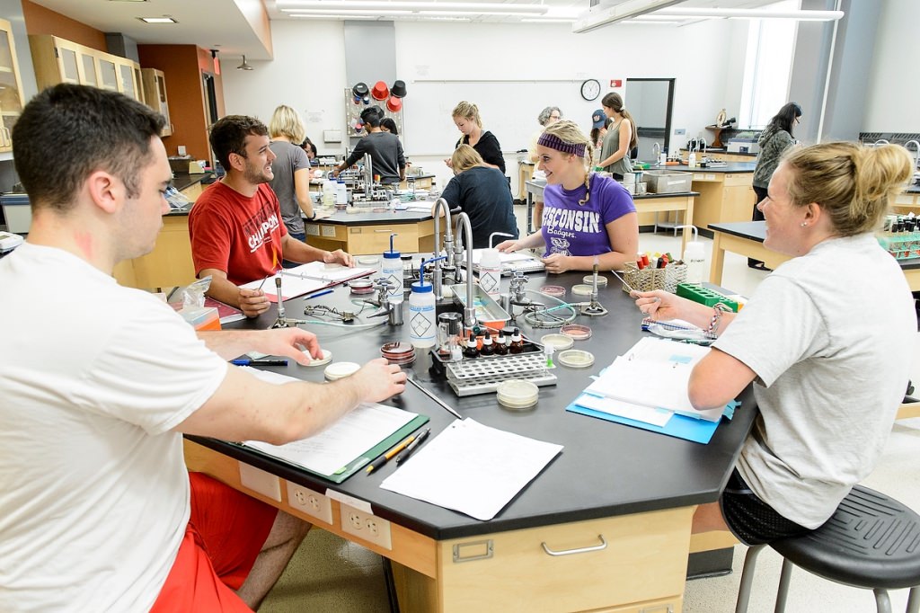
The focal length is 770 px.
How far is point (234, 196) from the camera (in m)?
2.48
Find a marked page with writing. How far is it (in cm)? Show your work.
Location: (472, 468)
Edges: (380, 485), (561, 450)
Size in pixels = sqrt((561 - 380)**2 + (485 - 450)**2) = 184 px
True size ~ 30.0 cm
Depth = focal length * true size / size in pixels = 770 * 30.0 / 184 = 125.5 cm
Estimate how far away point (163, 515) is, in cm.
124.8
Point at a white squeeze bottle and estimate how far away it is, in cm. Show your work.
Location: (421, 313)
Edges: (422, 261), (422, 348)
Size in pixels = 348 - 261 = 87 px
True size ~ 19.8 cm
Depth = focal length * true size / size in pixels = 770 * 19.8 / 87 = 175.2 cm
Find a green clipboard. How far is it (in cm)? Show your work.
Location: (358, 459)
Edges: (239, 445), (427, 421)
Size in pixels = sqrt((427 - 239)**2 + (445 - 421)**2) = 190 px
True size ~ 32.0 cm
Depth = focal length * true size / size in pixels = 770 * 32.0 / 190 = 129.7 cm
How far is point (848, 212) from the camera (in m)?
1.34
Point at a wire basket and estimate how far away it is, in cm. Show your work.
Location: (654, 277)
Edges: (623, 278), (686, 276)
Size in pixels = sqrt((686 - 623)**2 + (278 - 276)**2) = 63 px
True size ~ 17.5 cm
Depth = focal length * true size / size in pixels = 770 * 17.5 / 63 = 213.9 cm
